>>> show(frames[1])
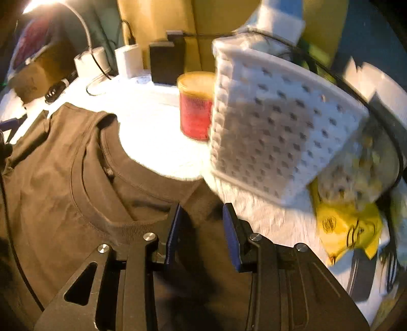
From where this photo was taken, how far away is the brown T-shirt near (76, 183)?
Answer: It's roughly 13.2 centimeters from the lens.
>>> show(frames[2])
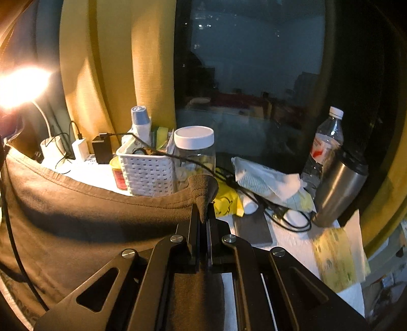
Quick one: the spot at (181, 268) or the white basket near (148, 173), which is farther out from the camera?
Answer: My answer is the white basket near (148, 173).
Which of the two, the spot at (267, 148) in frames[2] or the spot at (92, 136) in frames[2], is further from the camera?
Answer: I think the spot at (267, 148) in frames[2].
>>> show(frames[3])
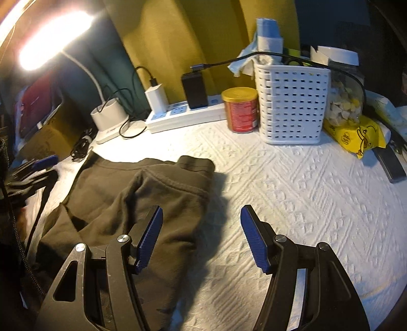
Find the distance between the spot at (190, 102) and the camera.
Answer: Roughly 27.3 centimeters from the viewpoint.
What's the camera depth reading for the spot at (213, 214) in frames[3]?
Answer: About 15.9 centimeters from the camera.
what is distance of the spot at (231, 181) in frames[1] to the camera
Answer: The depth is 14.0 centimeters.
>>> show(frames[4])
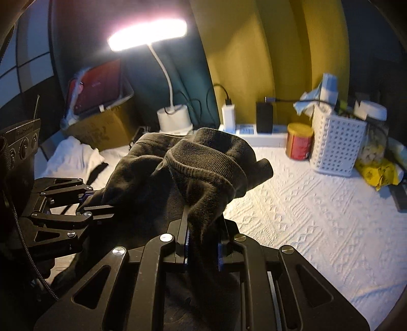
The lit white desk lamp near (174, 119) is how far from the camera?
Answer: About 42.3 centimeters.
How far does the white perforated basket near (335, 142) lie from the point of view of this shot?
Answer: About 19.0 centimeters.
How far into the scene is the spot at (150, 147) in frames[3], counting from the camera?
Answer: The spot at (150, 147) in frames[3] sits about 27.3 centimeters away.
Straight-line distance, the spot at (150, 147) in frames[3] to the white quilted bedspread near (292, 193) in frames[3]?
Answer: It's about 23.8 centimeters.
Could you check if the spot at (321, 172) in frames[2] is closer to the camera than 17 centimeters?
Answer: nope
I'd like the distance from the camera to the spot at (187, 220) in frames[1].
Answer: Looks like 12.3 centimeters.
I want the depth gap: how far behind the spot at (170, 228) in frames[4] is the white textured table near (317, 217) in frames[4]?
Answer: by 8.2 centimeters
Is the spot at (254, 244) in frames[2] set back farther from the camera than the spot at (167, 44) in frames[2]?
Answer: yep
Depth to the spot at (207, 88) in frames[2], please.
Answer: About 39.3 centimeters from the camera.
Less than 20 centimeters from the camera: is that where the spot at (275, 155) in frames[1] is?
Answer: yep
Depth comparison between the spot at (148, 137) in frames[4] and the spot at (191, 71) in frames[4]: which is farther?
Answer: The spot at (191, 71) in frames[4] is further away.
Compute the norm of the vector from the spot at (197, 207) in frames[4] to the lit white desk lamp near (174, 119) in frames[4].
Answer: Around 37.3 centimeters.
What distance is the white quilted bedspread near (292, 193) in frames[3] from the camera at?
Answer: It's 15.0 centimeters away.
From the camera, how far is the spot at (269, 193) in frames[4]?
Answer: Roughly 22.7 centimeters.
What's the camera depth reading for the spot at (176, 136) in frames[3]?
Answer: Maybe 27.7 centimeters.
